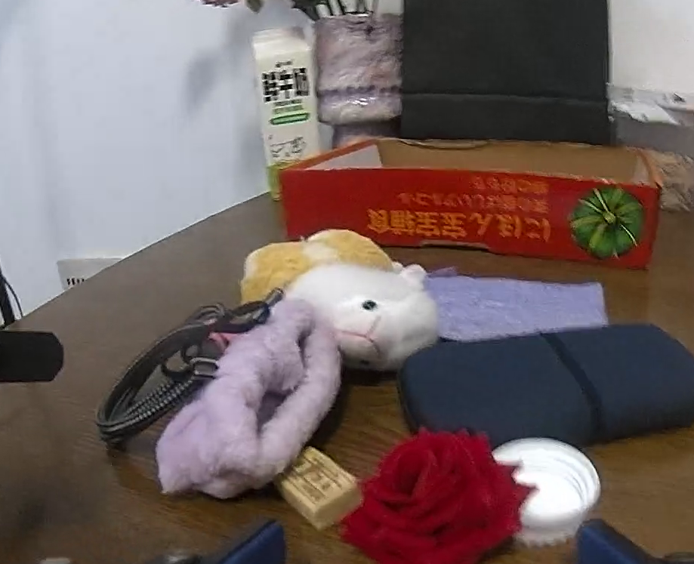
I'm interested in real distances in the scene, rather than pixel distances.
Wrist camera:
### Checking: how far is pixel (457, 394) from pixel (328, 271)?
Around 0.102 meters

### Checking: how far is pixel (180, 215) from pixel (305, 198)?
Around 0.632 meters

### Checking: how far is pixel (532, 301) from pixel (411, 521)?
Around 0.226 meters

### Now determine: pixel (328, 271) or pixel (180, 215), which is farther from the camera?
Pixel (180, 215)

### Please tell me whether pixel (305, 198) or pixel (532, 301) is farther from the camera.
Pixel (305, 198)

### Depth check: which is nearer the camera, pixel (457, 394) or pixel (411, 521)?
Pixel (411, 521)

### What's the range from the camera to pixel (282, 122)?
Around 0.707 meters

